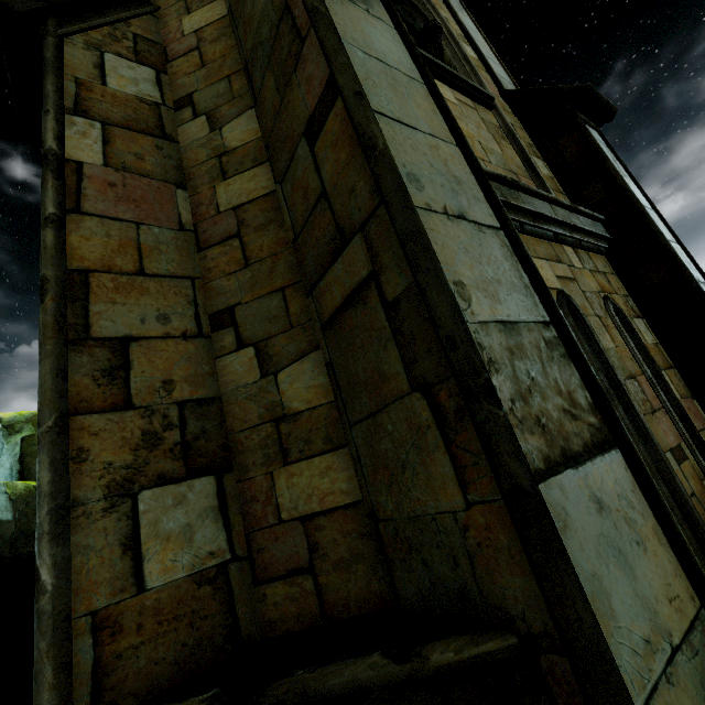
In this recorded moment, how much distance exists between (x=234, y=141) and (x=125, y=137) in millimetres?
752

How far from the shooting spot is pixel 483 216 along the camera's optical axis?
172cm

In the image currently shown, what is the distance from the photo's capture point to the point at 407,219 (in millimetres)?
1309

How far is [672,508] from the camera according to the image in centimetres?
244

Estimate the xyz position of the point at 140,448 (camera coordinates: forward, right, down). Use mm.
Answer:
(1748, -1052, 478)

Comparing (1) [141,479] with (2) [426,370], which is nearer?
(2) [426,370]

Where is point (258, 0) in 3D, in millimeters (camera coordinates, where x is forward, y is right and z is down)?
(2506, -670, -2502)

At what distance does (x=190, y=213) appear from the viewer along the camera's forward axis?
8.25ft

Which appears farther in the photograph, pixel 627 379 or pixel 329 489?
pixel 627 379

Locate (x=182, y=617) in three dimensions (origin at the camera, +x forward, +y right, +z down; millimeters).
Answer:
(1554, -750, 1168)

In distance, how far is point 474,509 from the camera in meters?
1.19

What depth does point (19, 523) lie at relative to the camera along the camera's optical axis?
689 centimetres

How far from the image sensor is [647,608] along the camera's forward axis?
3.50 feet

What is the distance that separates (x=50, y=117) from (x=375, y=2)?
7.32ft

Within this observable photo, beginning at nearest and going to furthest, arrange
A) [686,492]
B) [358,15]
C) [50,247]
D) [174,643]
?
[174,643] → [50,247] → [358,15] → [686,492]

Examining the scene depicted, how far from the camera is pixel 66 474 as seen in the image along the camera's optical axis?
156 cm

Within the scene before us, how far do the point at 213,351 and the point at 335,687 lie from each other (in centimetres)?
169

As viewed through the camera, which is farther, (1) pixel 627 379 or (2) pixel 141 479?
(1) pixel 627 379

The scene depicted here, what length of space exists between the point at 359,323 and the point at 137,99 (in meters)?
2.70

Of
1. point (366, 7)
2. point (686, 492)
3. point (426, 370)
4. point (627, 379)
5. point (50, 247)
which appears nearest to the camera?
point (426, 370)

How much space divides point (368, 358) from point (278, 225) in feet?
4.03

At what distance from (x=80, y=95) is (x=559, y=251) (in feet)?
14.0

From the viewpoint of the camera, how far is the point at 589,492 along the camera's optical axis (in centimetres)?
118
